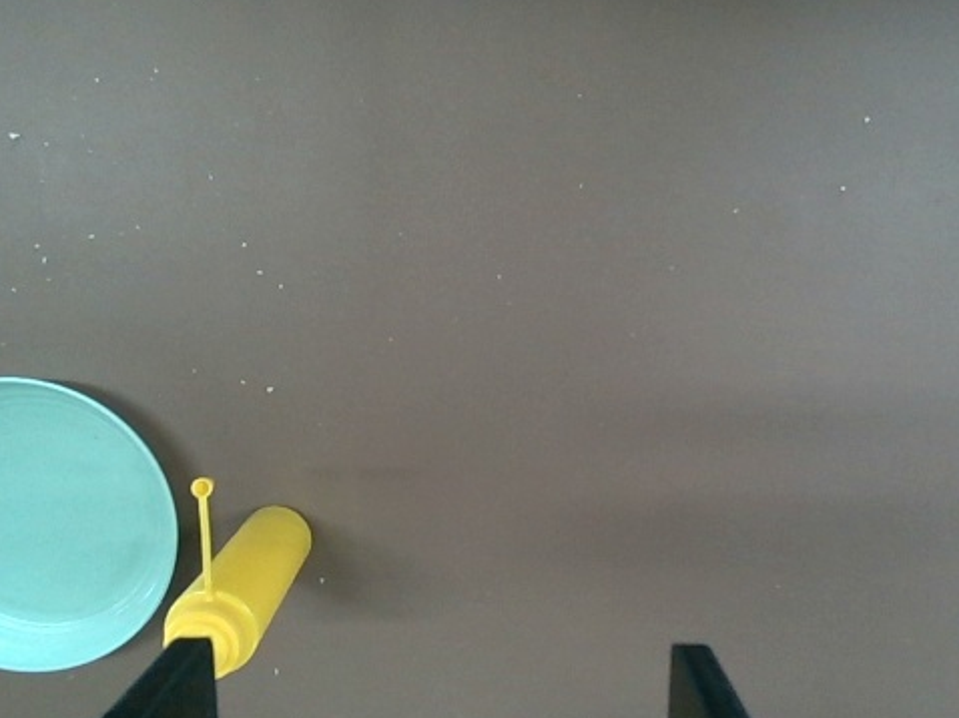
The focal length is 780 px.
Q: How far do I shift left or right to line up with the bottle at (241,586)? I need it in cm. A rough figure will do. Tell me briefly.
A: It comes to 12 cm left.
